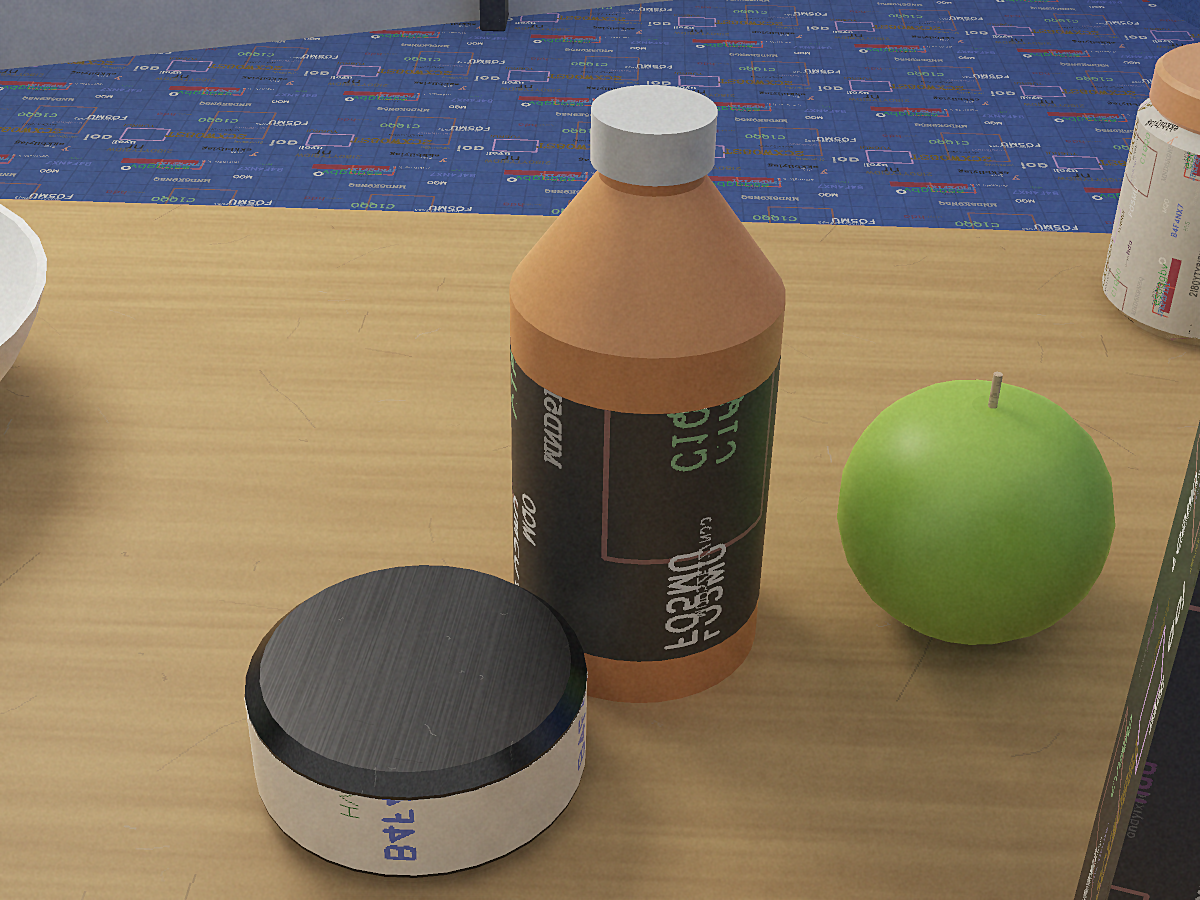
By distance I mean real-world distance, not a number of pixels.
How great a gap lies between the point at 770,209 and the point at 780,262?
2.19m

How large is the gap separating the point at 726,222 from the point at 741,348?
31mm

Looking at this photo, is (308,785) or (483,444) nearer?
(308,785)

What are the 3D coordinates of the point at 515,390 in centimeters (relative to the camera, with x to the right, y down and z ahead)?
(-2.2, -1.5, 42.4)

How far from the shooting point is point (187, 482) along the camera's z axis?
0.53 metres

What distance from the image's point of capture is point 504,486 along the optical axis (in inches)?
21.08

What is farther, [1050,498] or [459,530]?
[459,530]

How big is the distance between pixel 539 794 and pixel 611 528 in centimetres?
6.9

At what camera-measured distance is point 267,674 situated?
0.41m

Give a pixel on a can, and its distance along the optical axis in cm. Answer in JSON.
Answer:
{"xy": [417, 720], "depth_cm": 39.5}

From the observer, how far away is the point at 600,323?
0.39 m

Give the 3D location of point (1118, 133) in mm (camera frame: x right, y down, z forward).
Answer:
(976, -596, 3119)

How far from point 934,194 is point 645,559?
2.57 meters

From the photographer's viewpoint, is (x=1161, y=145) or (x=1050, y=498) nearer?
(x=1050, y=498)

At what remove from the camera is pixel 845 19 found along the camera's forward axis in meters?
3.61

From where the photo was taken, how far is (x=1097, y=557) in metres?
0.45

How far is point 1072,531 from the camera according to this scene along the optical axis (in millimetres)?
436

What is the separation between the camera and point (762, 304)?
40.4 centimetres
